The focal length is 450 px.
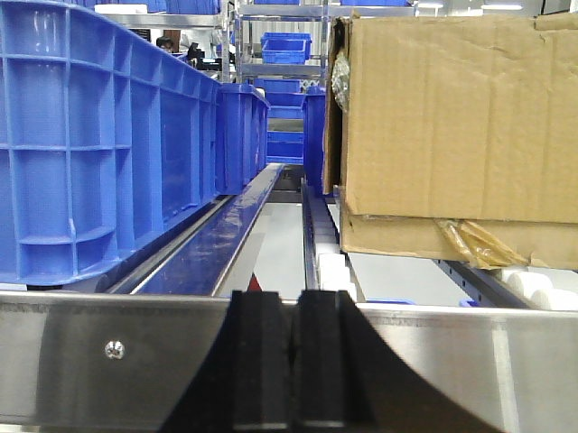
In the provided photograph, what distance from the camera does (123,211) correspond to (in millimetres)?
318

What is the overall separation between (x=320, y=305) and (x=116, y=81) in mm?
254

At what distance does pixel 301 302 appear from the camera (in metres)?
0.10

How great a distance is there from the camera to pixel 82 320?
196 mm

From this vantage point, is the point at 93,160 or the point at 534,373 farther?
the point at 93,160

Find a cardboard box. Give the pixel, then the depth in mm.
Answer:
(460, 116), 350 mm

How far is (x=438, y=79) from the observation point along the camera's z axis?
34.8 cm

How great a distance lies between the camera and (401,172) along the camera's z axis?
1.184ft

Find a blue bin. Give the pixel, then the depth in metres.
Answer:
[90, 135], 0.278 metres

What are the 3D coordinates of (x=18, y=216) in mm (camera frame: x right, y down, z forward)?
(-158, 7, 260)

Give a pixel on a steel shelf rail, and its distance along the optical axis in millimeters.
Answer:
[118, 360], 195 millimeters

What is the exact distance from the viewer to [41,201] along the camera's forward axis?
26.6 cm

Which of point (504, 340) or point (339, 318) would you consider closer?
point (339, 318)

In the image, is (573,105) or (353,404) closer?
(353,404)

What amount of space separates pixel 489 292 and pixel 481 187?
0.09 m

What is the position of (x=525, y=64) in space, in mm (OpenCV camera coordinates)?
(180, -107, 339)

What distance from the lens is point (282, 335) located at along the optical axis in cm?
9.5

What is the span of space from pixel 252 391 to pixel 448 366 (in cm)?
13.9

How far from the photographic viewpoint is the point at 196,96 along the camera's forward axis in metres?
0.51
